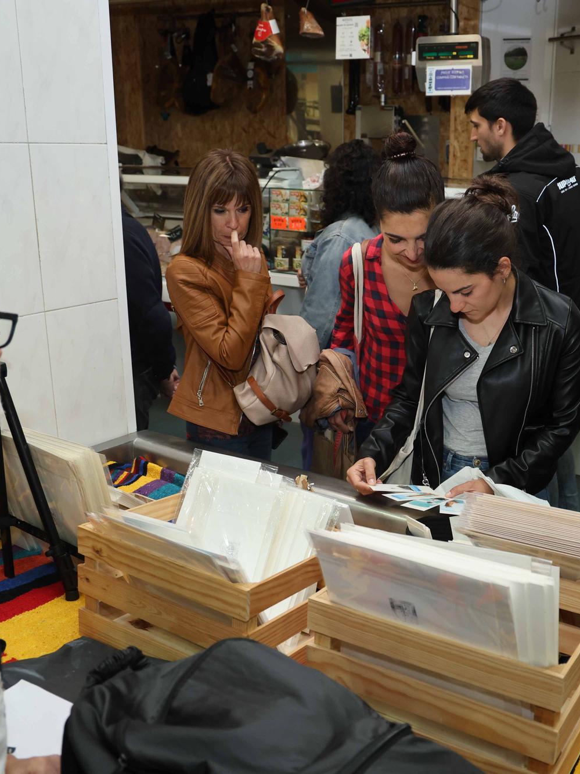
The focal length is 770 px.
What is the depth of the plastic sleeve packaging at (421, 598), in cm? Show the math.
Endpoints: (319, 564), (559, 618)
Actual size ≈ 34.8 cm
Size in the image = √((559 - 319)² + (618 - 564)²) = 246 px
Depth = focal length · actual size / size in the image = 770 · 34.8 / 246 = 108.9 cm
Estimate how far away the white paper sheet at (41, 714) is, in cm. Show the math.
Endpoints: (25, 680), (25, 758)
Actual size ≈ 13.1 cm
Size in the image = 758 - 680 = 78 px
Depth = focal length · actual size / size in the image = 770 · 13.1 / 78 = 129.3 cm
